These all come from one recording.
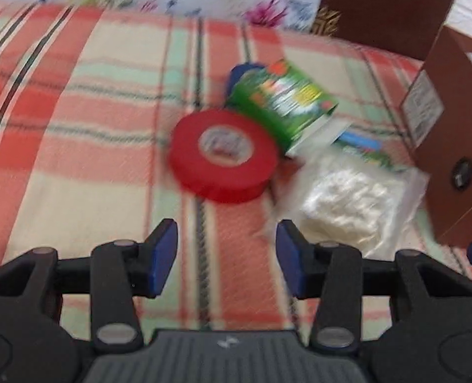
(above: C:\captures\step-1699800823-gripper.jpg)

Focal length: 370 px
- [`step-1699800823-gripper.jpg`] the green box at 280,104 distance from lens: 25.0 centimetres
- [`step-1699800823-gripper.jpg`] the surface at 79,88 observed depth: 25.6 centimetres
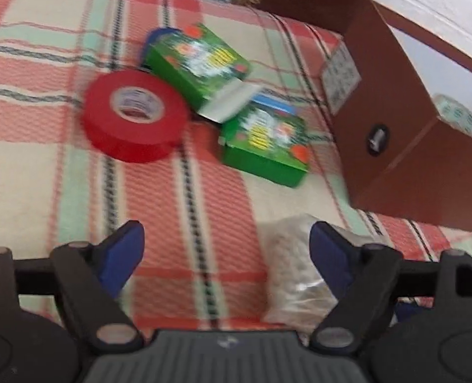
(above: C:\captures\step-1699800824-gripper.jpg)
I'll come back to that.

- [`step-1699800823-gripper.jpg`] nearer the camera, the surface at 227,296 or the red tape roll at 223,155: the surface at 227,296
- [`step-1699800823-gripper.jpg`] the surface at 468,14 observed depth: 44.1 centimetres
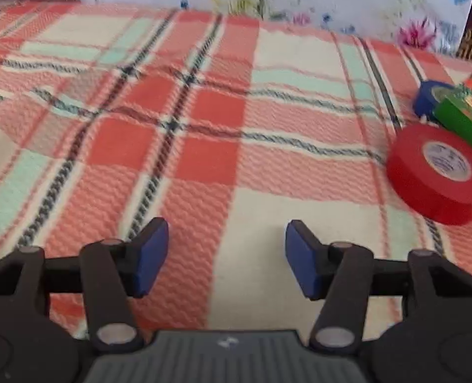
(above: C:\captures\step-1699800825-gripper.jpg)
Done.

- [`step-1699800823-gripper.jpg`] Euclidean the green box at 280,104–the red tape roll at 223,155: 5.7 centimetres
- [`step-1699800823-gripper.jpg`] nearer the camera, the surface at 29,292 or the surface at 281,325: the surface at 29,292
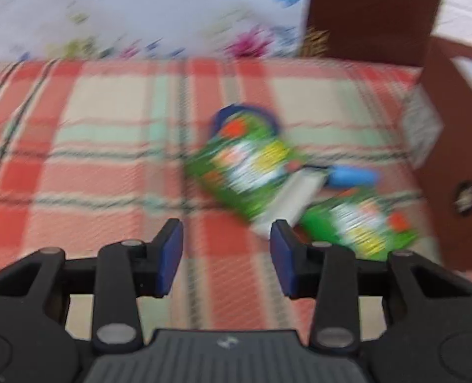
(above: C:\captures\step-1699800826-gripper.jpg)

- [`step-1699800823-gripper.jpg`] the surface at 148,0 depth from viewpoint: 37.1 centimetres
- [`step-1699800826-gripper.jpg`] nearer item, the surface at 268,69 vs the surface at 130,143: the surface at 130,143
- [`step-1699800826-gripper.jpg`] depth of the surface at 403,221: 23.8 centimetres
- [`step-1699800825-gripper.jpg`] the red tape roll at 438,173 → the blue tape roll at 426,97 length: 8.8 centimetres
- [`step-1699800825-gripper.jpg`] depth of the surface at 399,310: 13.7 centimetres
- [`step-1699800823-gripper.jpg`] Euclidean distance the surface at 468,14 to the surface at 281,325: 54.0 centimetres
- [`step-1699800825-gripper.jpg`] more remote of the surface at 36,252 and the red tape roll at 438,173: the red tape roll at 438,173
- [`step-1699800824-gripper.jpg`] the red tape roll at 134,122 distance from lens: 21.6 centimetres
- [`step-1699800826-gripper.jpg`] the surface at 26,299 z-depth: 6.8 centimetres
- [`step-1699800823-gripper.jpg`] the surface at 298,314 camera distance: 19.0 centimetres
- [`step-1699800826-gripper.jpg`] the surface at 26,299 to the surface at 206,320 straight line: 13.6 centimetres
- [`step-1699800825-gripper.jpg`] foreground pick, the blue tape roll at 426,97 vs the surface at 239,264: the surface at 239,264
